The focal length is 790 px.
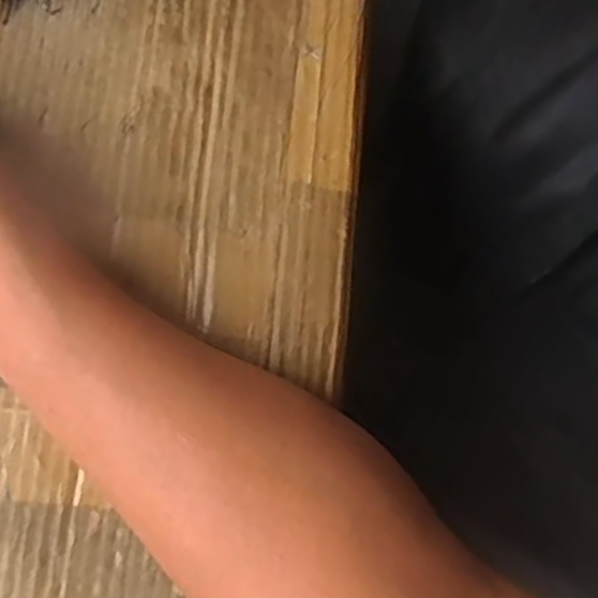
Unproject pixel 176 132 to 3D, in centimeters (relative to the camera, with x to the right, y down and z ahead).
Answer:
(-5.6, -7.6, 35.4)

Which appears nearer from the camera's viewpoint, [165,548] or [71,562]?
[165,548]

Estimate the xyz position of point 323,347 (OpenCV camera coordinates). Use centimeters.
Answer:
(1.0, 2.0, 34.7)

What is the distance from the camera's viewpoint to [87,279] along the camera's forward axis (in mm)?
299

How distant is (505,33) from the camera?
42.3 centimetres

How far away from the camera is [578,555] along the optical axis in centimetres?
42.8

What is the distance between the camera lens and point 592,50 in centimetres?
41.8

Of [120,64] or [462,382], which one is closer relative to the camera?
[120,64]

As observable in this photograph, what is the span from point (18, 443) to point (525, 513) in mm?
262

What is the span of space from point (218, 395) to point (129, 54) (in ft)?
0.56

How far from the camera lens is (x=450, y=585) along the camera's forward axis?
0.28m

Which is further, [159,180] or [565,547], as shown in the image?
[565,547]

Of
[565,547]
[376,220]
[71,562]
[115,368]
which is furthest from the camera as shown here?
[376,220]

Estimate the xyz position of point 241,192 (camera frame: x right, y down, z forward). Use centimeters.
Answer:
(-2.6, -4.9, 35.5)

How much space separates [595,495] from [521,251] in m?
0.14

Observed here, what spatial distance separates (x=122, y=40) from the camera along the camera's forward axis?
360 mm

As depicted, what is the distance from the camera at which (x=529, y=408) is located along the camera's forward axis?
1.509ft

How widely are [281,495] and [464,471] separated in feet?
0.66

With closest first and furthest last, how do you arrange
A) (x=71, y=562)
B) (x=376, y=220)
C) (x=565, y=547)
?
1. (x=71, y=562)
2. (x=565, y=547)
3. (x=376, y=220)

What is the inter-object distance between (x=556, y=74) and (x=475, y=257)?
114 mm

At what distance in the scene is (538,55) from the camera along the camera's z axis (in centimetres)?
42.5

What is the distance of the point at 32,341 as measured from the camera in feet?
0.95

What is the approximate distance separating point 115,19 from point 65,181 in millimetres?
85
